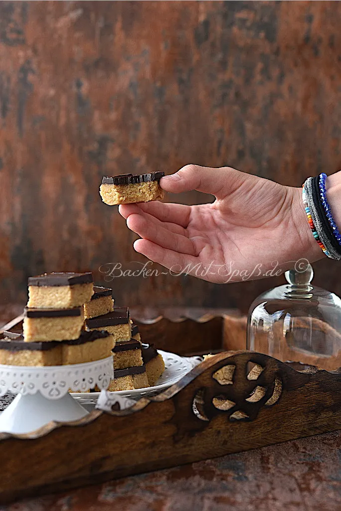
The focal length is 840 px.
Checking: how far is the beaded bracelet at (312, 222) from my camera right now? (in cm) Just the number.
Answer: 70.0
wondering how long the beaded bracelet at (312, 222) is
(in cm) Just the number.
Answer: 6.3
